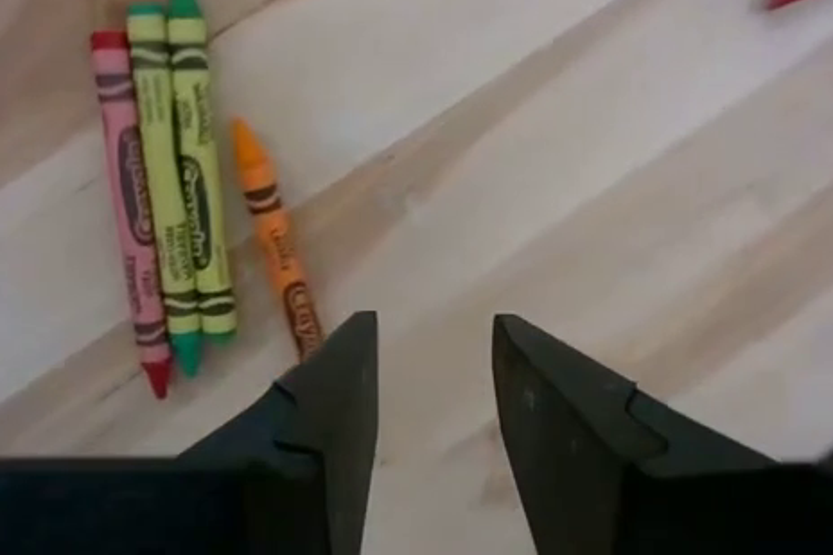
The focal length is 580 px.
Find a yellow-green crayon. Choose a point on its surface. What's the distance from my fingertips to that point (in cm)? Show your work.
Where the fingertips would meet: at (439, 339), depth ≈ 11.0 cm
Yellow-green crayon: at (148, 15), depth ≈ 13.0 cm
Forward = object depth − fingertip depth = 13.0 − 11.0 = 2.0 cm
Right of the fingertips ≈ -6.4 cm
Down from the fingertips ≈ -6.9 cm
Distance = √(forward² + right² + down²) = √(2.0² + (-6.4)² + (-6.9)²) = 9.6 cm
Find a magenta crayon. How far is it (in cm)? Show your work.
Pixel: (106, 42)
Edges: (107, 32), (159, 398)
Size in pixels = √((159 − 107)² + (398 − 32)²) = 370 px
True size ≈ 9.0 cm
Depth = focal length × true size ÷ size in pixels = 580 × 9.0 ÷ 370 = 14.1 cm
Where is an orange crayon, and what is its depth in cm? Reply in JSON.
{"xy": [255, 167], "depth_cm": 14.4}
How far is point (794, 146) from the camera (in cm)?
18.2
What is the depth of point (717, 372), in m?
0.195
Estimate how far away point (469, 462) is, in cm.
18.2
